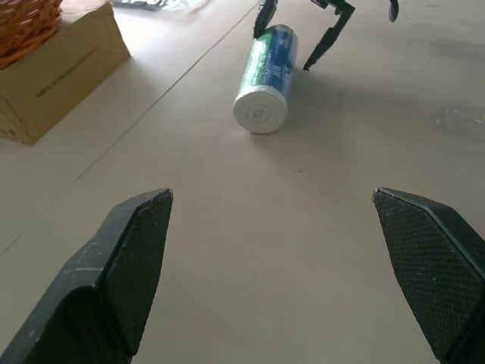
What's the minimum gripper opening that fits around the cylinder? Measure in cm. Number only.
4.8

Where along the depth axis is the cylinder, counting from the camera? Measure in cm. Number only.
28.8

